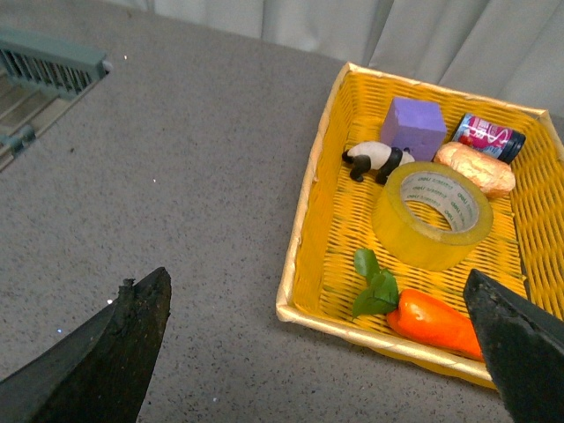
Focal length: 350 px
(1) Identify whether the tape near (427, 247) is left or right of the gripper in the image.
Solution: Right.
(2) The basket near (522, 253) within 24 cm of the fingers' ends?
Solution: No.
(3) What's the forward offset of the tape near (427, 247) from the fingertips along the tool axis, in centimeters?
Solution: 19.7 cm.
